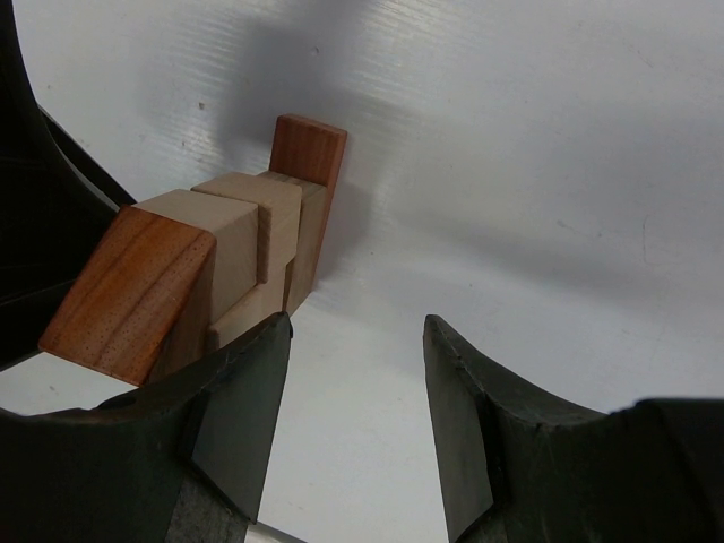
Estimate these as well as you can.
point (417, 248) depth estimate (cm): 22.0
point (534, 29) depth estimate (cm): 17.4
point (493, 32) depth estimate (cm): 17.7
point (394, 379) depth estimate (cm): 25.4
